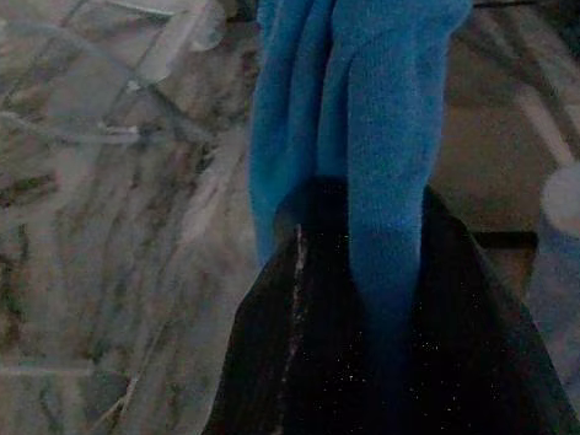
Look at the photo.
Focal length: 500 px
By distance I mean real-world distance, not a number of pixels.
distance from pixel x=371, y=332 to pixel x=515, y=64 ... 1098 millimeters
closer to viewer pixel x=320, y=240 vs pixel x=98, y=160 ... Pixel x=320, y=240
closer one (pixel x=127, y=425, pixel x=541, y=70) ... Pixel x=127, y=425
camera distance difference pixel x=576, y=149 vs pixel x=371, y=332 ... 812 millimeters
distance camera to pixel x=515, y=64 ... 997 millimeters
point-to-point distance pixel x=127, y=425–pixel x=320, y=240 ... 797 millimeters
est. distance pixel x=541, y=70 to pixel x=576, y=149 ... 209 millimeters
